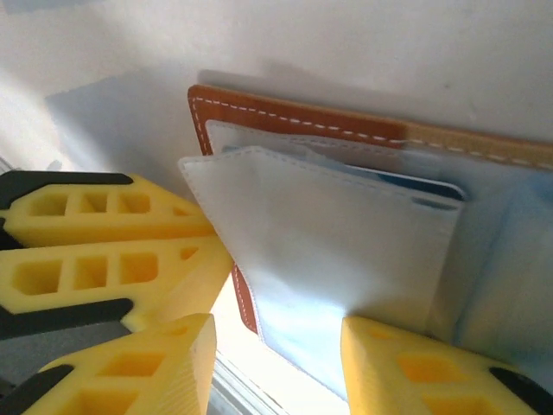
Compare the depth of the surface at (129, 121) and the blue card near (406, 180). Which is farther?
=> It would be the surface at (129, 121).
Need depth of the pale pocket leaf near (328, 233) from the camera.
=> 0.079 meters from the camera.
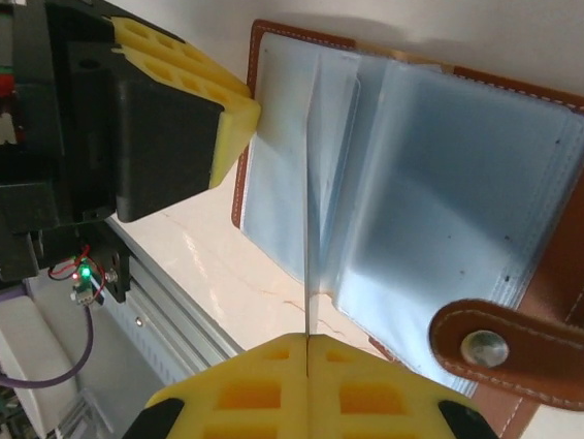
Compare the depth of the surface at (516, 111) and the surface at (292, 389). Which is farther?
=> It would be the surface at (516, 111).
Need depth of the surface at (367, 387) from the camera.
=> 0.071 meters from the camera.
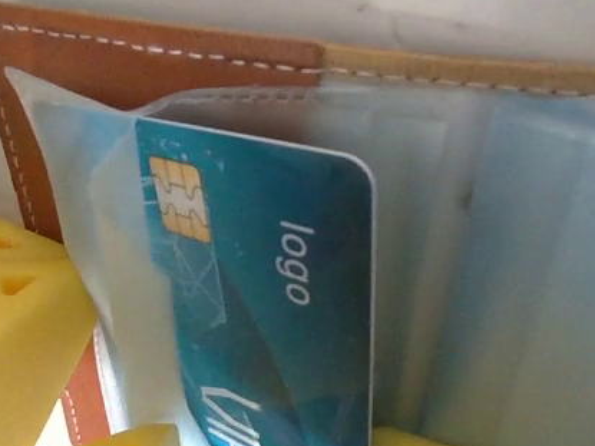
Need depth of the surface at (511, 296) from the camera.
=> 0.069 meters from the camera.
